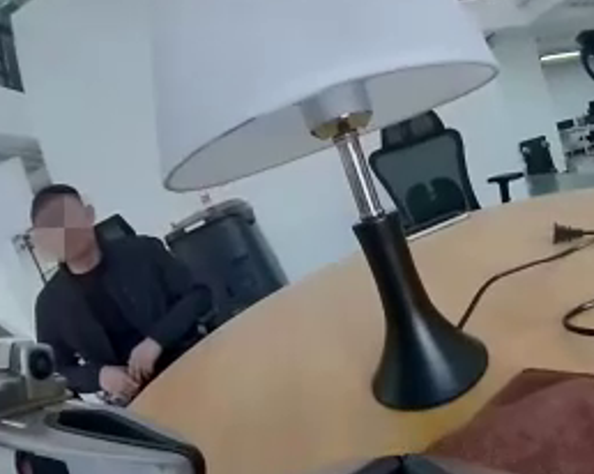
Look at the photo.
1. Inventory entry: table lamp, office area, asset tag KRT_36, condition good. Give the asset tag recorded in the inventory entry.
The asset tag is KRT_36.
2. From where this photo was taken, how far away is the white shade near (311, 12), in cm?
12.6 cm
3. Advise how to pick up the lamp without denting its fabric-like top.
Grip it by the base's narrow neck
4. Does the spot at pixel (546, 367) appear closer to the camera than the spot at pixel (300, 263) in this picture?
yes
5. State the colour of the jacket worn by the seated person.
The jacket is black.
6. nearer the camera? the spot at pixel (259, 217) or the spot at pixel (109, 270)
the spot at pixel (109, 270)
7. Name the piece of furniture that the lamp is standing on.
A wooden table
